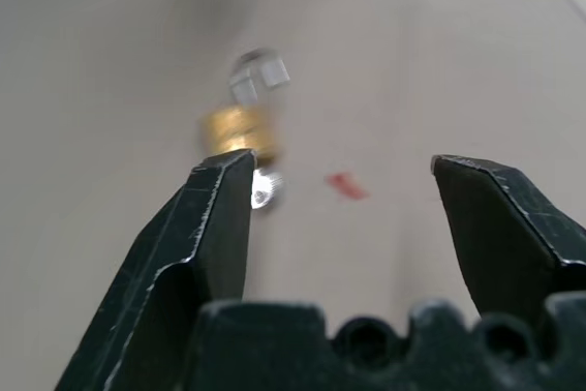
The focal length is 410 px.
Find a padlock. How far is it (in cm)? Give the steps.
Pixel: (239, 126)
Edge pixels: (204, 124), (271, 129)
Size in pixels = sqrt((271 - 204)**2 + (129 - 124)**2) = 67 px
Physical size ~ 2.7 cm
Distance from the camera = focal length * physical size / size in pixels = 410 * 2.7 / 67 = 16.5 cm
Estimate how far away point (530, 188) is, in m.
0.073
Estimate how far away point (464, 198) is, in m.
0.086
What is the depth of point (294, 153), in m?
0.164
